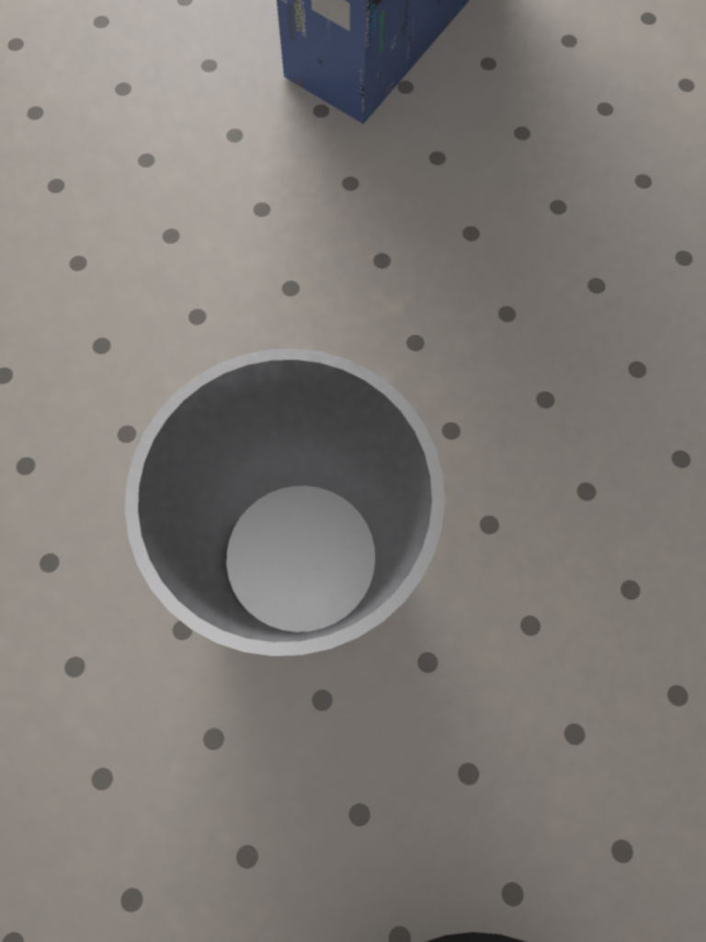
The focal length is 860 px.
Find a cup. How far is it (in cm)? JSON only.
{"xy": [284, 502], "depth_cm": 27.7}
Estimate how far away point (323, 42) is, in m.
0.301
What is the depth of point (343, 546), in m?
0.273
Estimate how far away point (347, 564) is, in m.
0.271
